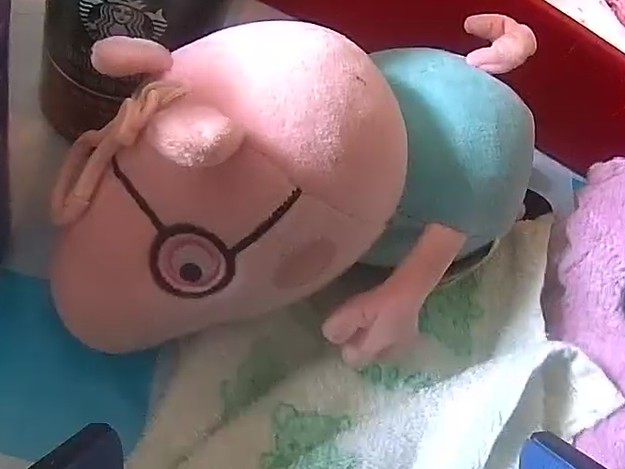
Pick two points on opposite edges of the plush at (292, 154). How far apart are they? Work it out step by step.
True size ≈ 7.1 cm
Edges: (292, 21), (292, 301)
Size in the image = 301 - 21 = 280 px
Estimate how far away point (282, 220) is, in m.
0.157
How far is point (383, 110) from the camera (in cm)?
16.3
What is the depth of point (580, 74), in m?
0.258
